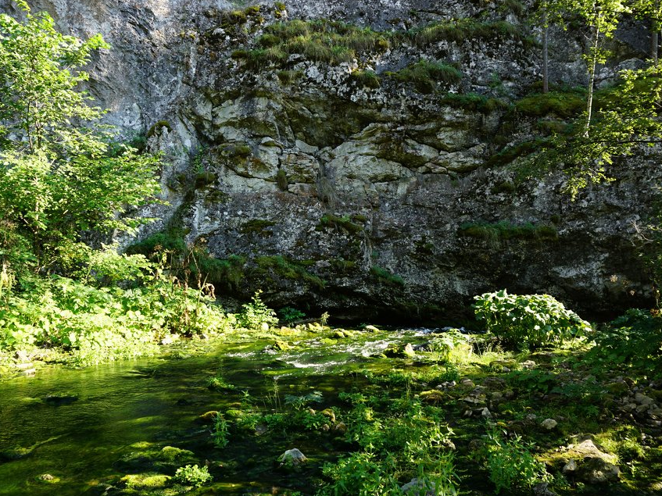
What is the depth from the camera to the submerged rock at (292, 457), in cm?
390.6
